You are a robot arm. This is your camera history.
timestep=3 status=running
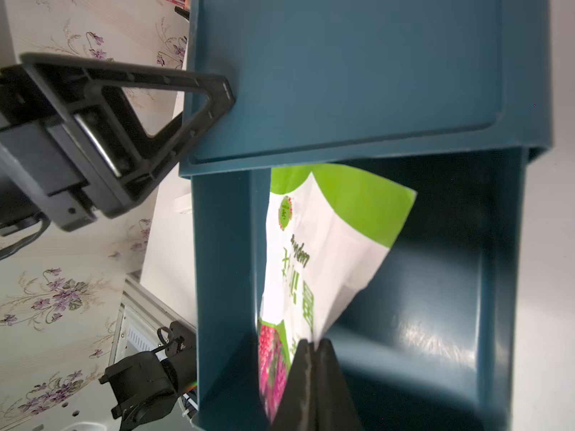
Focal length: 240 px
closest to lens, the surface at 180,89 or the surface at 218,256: the surface at 180,89
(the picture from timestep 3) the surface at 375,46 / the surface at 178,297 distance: 54.1 centimeters
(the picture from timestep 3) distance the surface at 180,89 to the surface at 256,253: 13.0 centimeters
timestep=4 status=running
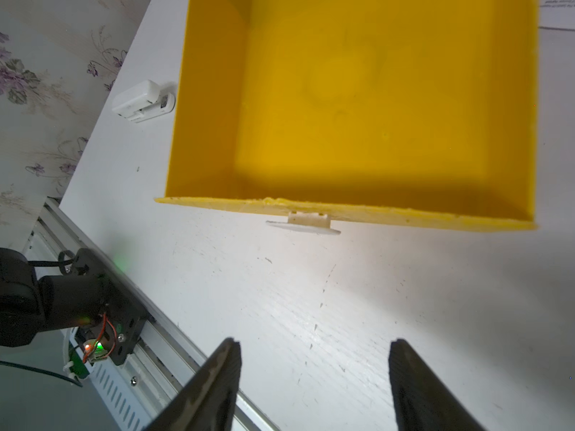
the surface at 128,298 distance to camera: 33.5 centimeters
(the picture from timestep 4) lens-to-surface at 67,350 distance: 38.6 centimeters
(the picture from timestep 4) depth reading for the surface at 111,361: 33.6 centimeters
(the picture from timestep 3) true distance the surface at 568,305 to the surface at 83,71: 39.3 centimeters
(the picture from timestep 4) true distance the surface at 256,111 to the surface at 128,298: 29.0 centimeters
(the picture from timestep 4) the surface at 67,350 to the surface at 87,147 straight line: 33.5 centimeters
